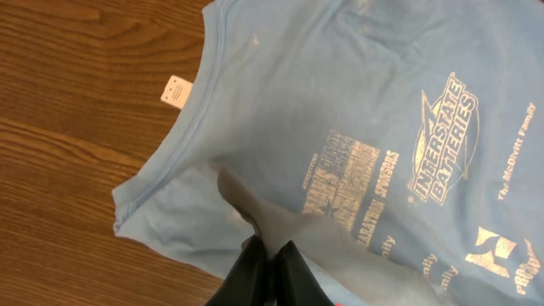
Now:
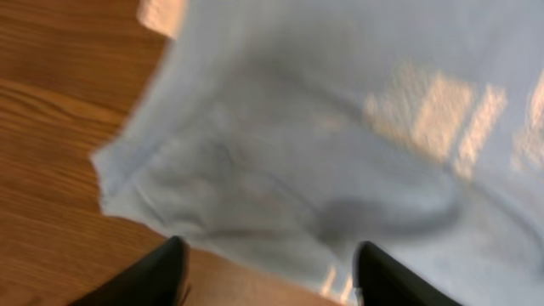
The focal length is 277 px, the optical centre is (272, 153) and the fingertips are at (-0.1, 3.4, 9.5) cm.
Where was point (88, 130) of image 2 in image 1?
[109, 169]
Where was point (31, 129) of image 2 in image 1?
[64, 168]
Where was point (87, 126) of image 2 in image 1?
[108, 166]
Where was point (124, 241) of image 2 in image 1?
[124, 260]
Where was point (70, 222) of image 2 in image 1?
[80, 243]
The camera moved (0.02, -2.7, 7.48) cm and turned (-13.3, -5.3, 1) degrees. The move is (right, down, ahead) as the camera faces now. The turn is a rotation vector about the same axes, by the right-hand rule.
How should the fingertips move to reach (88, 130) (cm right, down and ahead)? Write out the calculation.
Match in image 1: (109, 169)
Lens distortion: small
Corrected for the turn = (109, 169) rotated by (13.3, 5.3, -1) degrees = (140, 107)
Disparity in x = 140 - 88 = 52 px
Pixels from centre = 140 - 272 = -132 px
Depth = (focal length * move right - pixels from centre * move ahead) / disparity = (277 * 0.02 - (-132) * 7.48) / 52 = (5.54 - (-987.36)) / 52 = 992.9 / 52 = 19.1 cm
Right of the camera = (x - centre x) * depth / focal length = (88 - 272) * 19.1 / 277 = -12.7 cm
Down from the camera = (y - centre y) * depth / focal length = (130 - 153) * 19.1 / 277 = -1.6 cm
Offset = (right, down, depth) - fingertips = (-12.7, -1.6, 19.1) - (-0.1, 3.4, 9.5) = (-12.6, -5.0, 9.6) cm
Would closing now pinch that exact spot? no
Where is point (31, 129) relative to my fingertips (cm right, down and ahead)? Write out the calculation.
Match in image 1: (64, 168)
Lens distortion: small
Corrected for the turn = (64, 168) rotated by (13.3, 5.3, -1) degrees = (99, 107)
Disparity in x = 99 - 31 = 68 px
Pixels from centre = 99 - 272 = -173 px
Depth = (focal length * move right - pixels from centre * move ahead) / disparity = (277 * 0.02 - (-173) * 7.48) / 68 = (5.54 - (-1294.04)) / 68 = 1299.58 / 68 = 19.1 cm
Right of the camera ~ -16.9 cm
Down from the camera ~ -1.7 cm
Offset = (right, down, depth) - fingertips = (-16.9, -1.7, 19.1) - (-0.1, 3.4, 9.5) = (-16.8, -5.1, 9.6) cm
Would closing now pinch that exact spot? no
